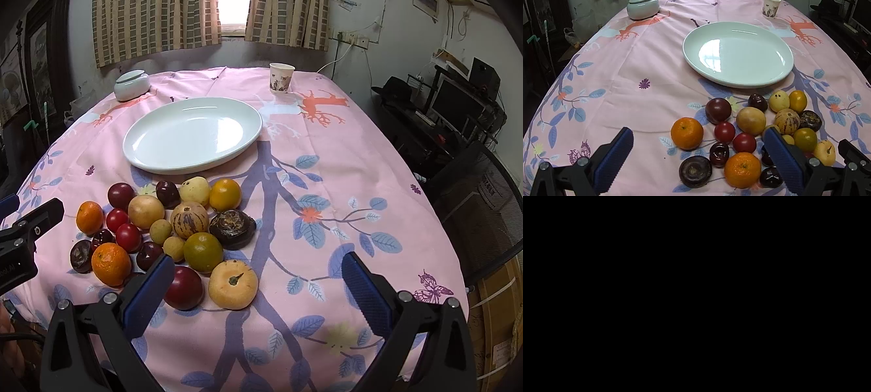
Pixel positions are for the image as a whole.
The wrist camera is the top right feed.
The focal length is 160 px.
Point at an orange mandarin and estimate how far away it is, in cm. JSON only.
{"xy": [687, 133], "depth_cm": 19.8}
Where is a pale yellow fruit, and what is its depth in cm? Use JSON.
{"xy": [824, 152], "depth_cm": 15.9}
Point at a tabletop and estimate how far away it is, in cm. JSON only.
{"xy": [635, 63], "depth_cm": 35.6}
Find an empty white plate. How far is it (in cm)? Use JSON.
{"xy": [738, 53], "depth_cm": 36.6}
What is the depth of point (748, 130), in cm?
20.9
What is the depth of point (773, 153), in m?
0.092
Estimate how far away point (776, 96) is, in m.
0.237
